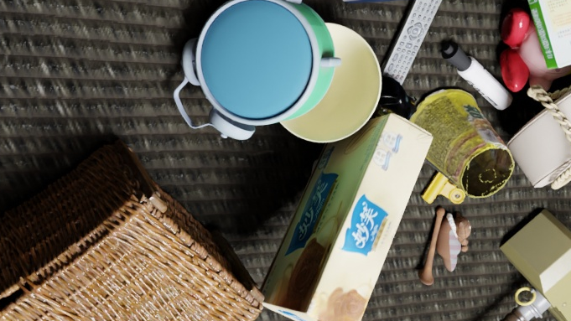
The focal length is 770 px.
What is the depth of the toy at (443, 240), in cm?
99.5
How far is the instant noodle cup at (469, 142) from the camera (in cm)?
88.4
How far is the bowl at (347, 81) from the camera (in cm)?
79.0
